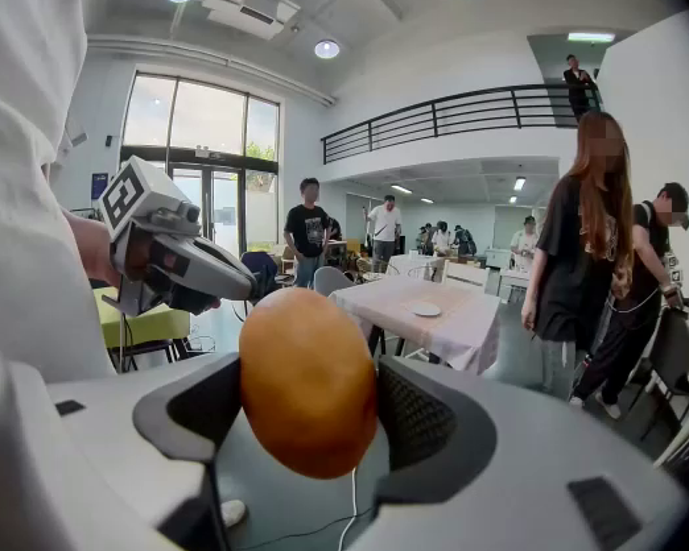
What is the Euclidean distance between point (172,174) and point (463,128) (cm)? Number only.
550
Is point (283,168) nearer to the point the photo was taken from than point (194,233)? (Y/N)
N.
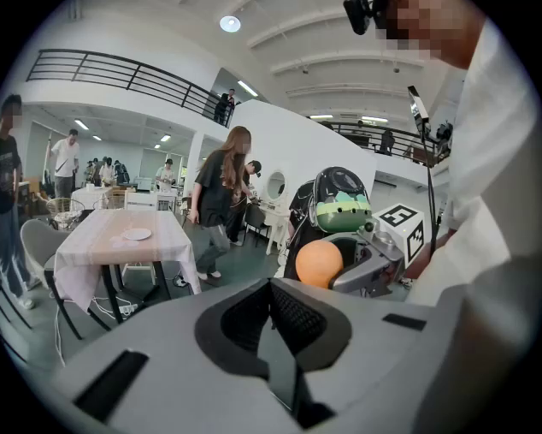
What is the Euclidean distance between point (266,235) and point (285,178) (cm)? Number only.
132
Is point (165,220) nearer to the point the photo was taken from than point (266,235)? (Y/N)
Y.
